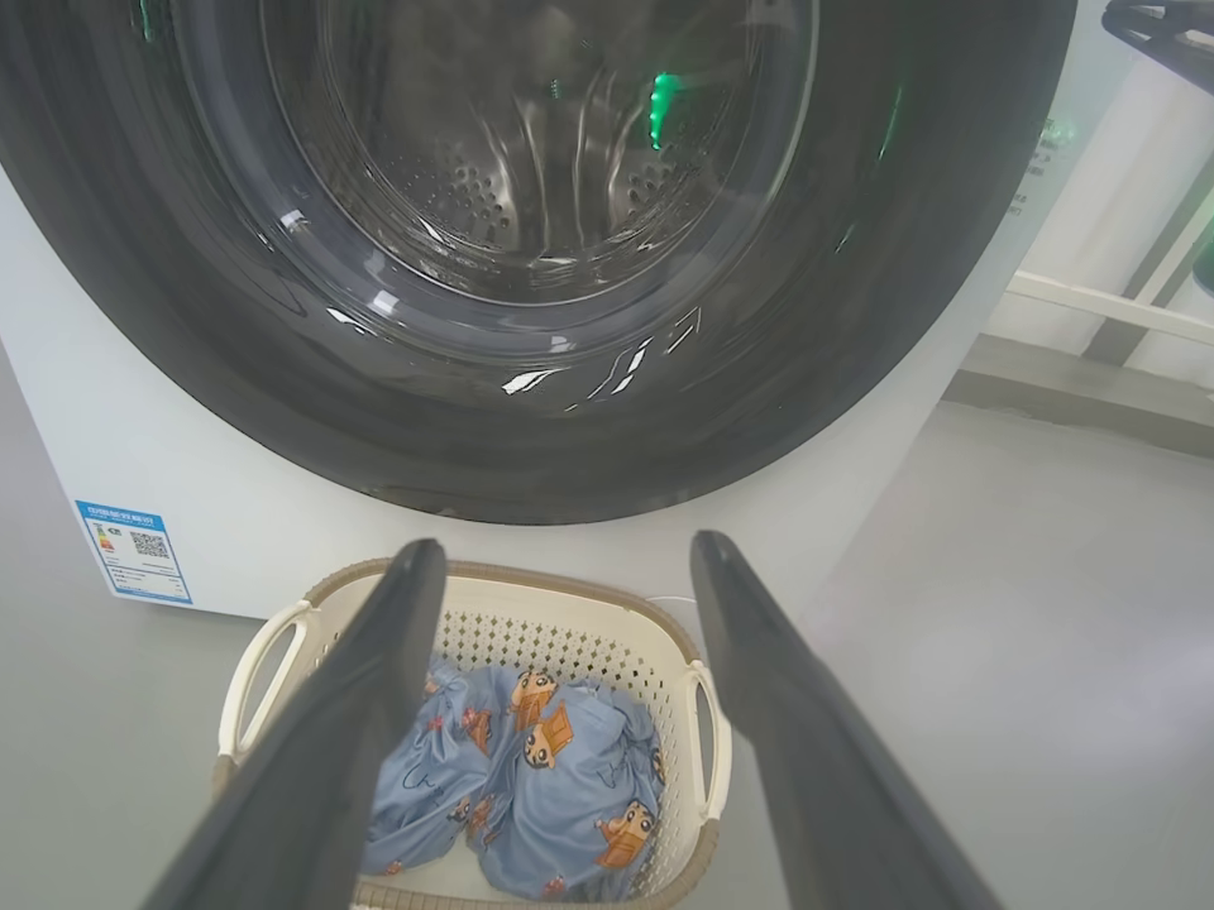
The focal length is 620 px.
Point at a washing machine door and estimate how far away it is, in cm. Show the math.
Location: (157, 316)
Endpoints: (65, 262), (974, 262)
Size in pixels = 974 - 65 = 909 px
Actual size ≈ 46.2 cm
Distance = focal length · actual size / size in pixels = 620 · 46.2 / 909 = 31.5 cm
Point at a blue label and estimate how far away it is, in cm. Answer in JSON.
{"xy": [133, 552], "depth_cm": 49.9}
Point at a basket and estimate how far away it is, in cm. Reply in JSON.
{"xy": [586, 631], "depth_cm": 51.1}
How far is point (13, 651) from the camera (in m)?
0.508
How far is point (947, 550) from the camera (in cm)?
87.6
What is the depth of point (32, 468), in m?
0.669
